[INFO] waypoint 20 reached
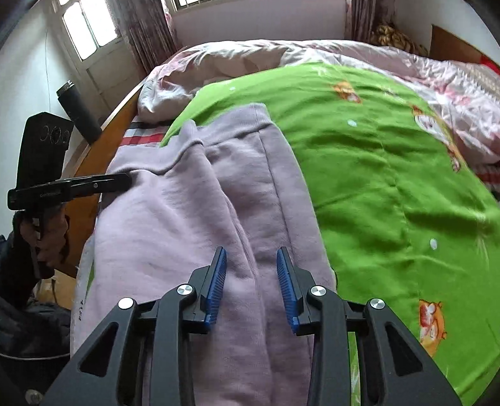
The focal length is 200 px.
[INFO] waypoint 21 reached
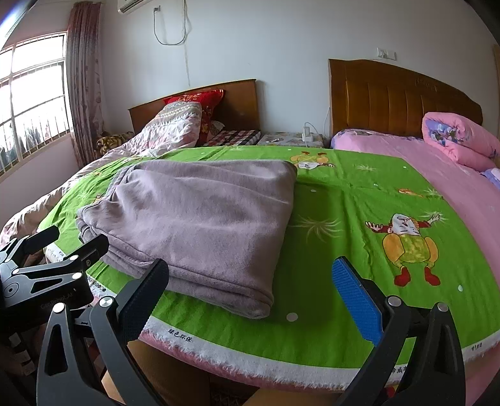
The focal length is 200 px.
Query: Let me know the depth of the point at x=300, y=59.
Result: 124.9 cm.
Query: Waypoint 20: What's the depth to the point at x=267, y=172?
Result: 15.8 cm.
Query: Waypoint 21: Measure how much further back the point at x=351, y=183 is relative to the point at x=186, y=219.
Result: 14.1 cm.
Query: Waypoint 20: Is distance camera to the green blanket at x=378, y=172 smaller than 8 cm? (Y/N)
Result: N.
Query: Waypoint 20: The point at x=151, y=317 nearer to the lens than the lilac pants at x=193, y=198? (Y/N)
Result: Y.
